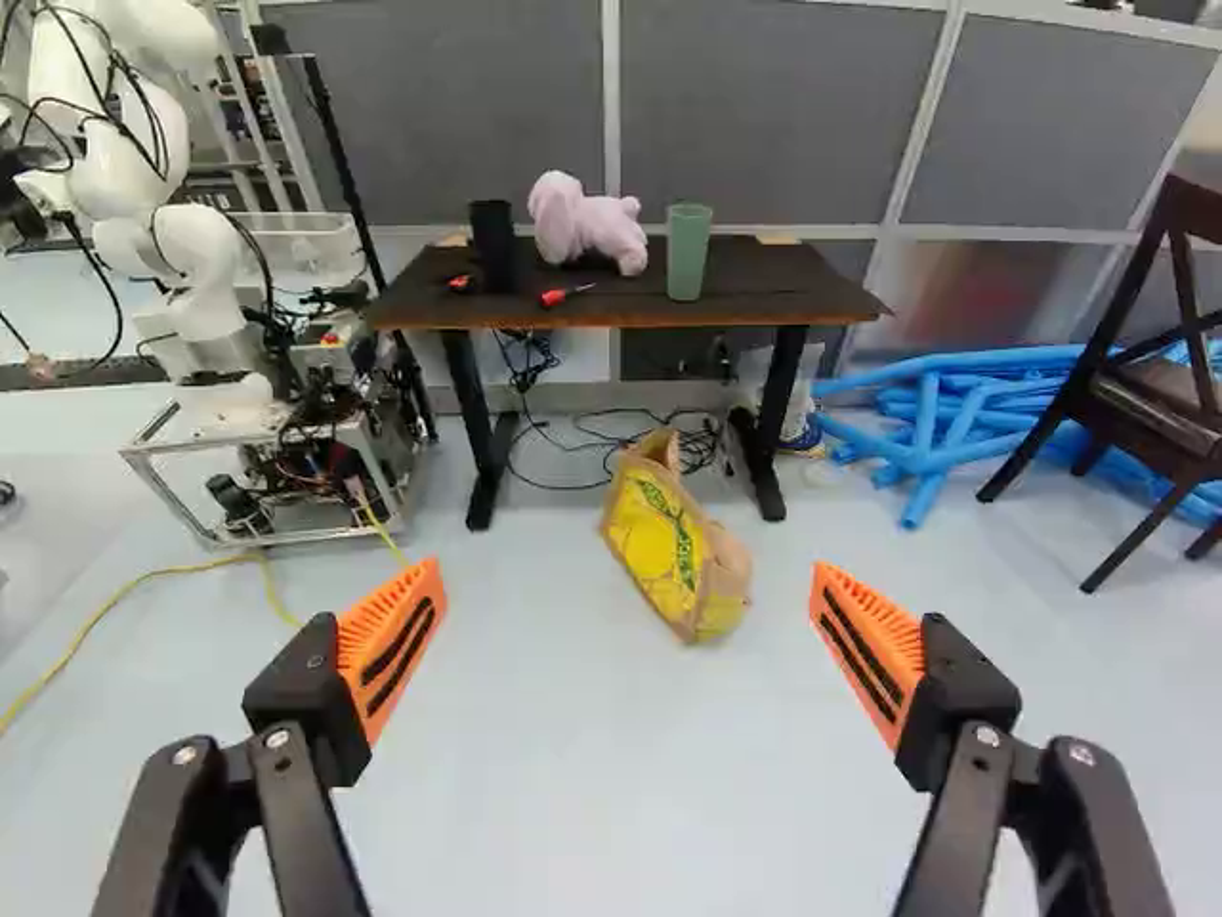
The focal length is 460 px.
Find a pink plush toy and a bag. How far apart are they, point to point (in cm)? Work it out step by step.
Pink plush toy: at (575, 224), depth ≈ 102.3 cm
Bag: at (690, 568), depth ≈ 101.8 cm
Gap in the image plane ≈ 80.8 cm
Depth gap = 102.3 - 101.8 = 0.5 cm
Distance = √(gap in the image plane² + depth gap²) = √(80.8² + 0.5²) = 80.8 cm
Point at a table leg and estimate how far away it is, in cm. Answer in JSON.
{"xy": [770, 425], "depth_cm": 136.5}
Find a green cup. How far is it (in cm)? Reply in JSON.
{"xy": [690, 220], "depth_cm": 86.2}
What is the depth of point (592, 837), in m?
0.804
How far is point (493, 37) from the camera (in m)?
1.056
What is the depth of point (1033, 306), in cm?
162.3
